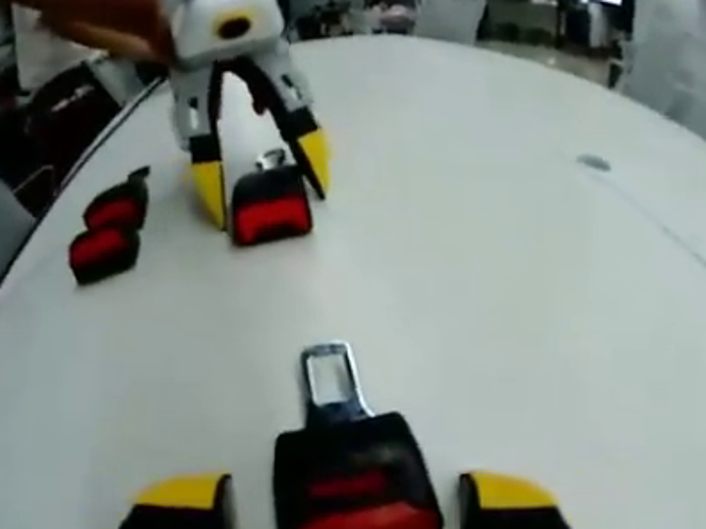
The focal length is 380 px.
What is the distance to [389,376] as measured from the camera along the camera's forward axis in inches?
6.18

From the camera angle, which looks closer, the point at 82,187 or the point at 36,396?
the point at 36,396

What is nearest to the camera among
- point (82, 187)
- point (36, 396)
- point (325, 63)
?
point (36, 396)

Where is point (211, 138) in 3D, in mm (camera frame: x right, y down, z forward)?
(-96, -90, 238)

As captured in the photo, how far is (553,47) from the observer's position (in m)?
4.275

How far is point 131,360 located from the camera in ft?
0.552

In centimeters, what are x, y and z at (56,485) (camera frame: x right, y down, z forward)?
(-13.7, 9.8, 11.0)

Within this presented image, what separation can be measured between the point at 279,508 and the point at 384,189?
0.778 ft

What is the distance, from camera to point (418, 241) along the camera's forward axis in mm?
232

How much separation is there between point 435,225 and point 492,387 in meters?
0.124

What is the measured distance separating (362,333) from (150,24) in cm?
27.8

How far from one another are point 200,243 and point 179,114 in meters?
0.096

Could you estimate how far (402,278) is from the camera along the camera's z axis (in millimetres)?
205

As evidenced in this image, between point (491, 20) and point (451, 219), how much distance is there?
5.741 m

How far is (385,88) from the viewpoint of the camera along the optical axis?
1.870 feet

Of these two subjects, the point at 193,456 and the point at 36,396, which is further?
the point at 36,396

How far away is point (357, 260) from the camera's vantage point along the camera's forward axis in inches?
8.62

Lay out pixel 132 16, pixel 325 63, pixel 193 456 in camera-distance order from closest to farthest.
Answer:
pixel 193 456
pixel 132 16
pixel 325 63

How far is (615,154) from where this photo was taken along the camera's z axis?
1.211ft

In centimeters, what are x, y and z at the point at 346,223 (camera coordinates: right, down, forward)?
(-0.4, -2.8, 25.1)

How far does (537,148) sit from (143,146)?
1.666ft

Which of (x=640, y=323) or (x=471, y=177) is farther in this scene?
(x=471, y=177)

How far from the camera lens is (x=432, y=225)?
24.5 centimetres
